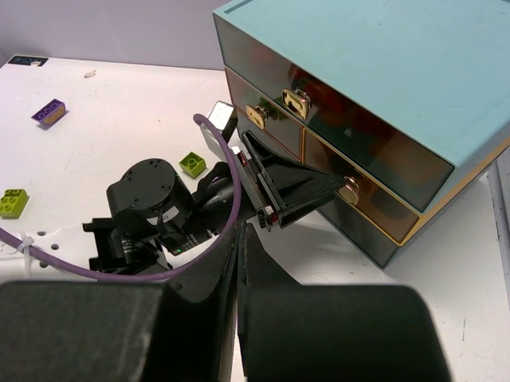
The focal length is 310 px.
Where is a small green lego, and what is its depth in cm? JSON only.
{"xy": [14, 199], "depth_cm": 52.8}
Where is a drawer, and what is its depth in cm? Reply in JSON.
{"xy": [263, 113], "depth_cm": 42.8}
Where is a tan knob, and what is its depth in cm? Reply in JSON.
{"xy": [349, 191], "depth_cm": 35.5}
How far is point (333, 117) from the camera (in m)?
0.312
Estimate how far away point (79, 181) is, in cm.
56.2
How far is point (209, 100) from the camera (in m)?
0.643
